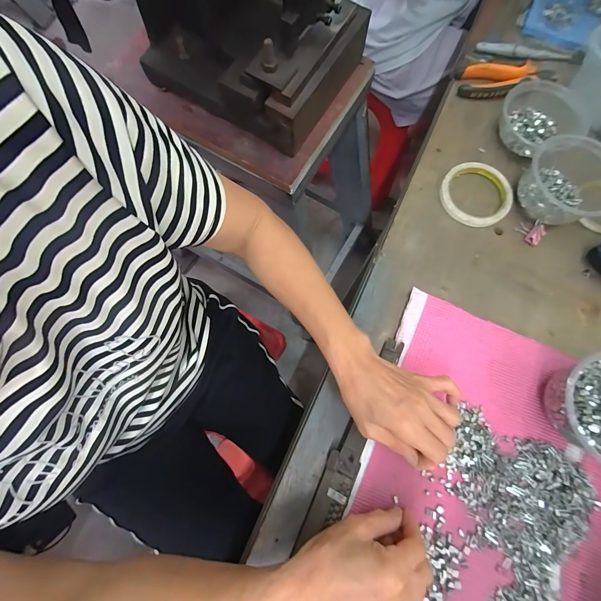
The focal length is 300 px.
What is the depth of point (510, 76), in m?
0.454
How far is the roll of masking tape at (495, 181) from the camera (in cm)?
42.4
